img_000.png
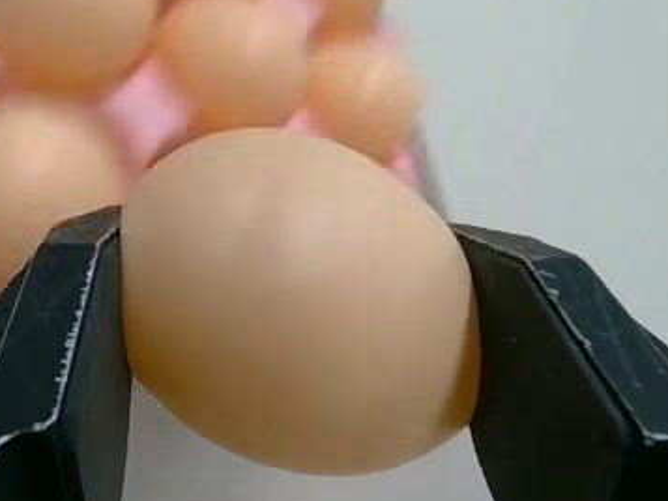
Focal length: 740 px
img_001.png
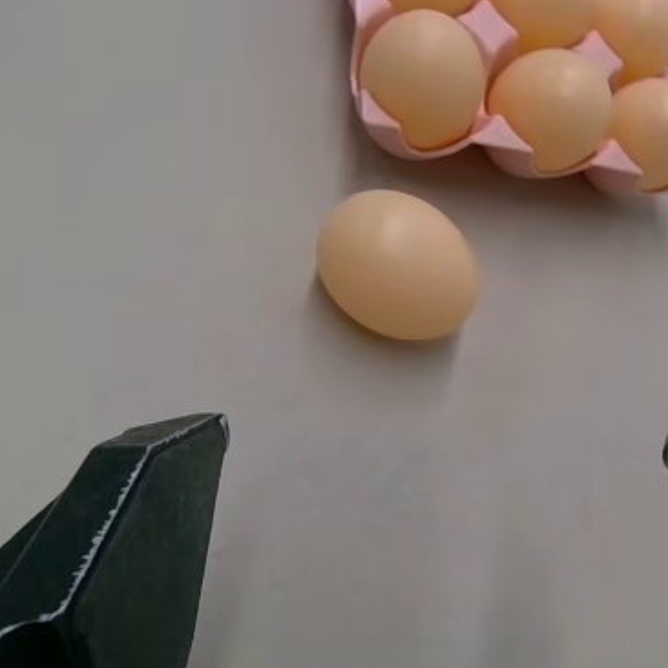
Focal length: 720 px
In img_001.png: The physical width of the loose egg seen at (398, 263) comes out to 2 inches.
